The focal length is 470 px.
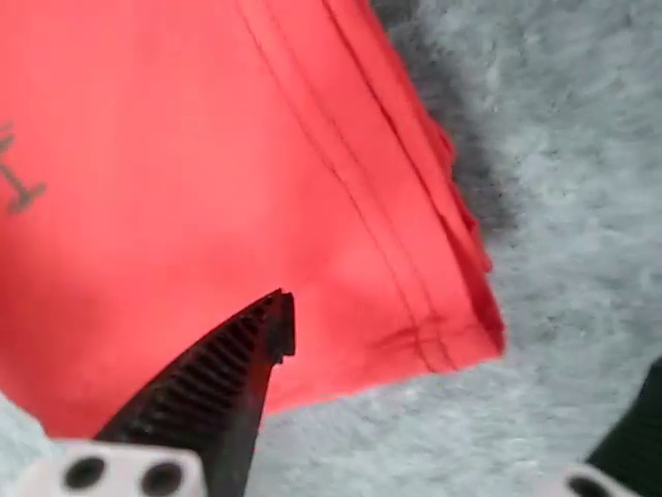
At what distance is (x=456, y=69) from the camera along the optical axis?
0.129 metres

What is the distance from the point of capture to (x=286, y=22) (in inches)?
4.84

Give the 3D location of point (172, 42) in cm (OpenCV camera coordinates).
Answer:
(-4.2, -5.5, 13.1)

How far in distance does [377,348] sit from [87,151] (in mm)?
112

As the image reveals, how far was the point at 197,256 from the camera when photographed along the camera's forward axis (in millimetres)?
157

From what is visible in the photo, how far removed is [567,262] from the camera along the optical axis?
0.148m

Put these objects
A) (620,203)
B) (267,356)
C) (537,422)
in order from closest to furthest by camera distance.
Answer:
(267,356) → (620,203) → (537,422)

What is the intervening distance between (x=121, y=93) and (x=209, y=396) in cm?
9.4

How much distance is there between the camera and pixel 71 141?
0.481 ft

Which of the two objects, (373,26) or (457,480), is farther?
(457,480)

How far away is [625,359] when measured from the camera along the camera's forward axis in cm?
16.0

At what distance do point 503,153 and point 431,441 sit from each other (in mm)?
117

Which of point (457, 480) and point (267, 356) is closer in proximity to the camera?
point (267, 356)

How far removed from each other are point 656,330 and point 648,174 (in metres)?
0.055

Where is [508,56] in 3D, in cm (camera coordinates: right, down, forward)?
(4.9, -5.0, 12.6)

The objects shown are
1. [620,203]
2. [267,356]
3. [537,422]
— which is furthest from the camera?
[537,422]

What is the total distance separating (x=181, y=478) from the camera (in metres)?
0.073

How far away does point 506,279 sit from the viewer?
6.01 inches

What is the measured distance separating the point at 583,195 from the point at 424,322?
6.0 cm

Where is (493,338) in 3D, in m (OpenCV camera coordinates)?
(0.052, 0.029, 0.146)

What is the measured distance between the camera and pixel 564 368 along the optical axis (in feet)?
0.539

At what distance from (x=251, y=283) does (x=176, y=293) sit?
0.029 m

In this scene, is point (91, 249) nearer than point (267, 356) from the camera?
No
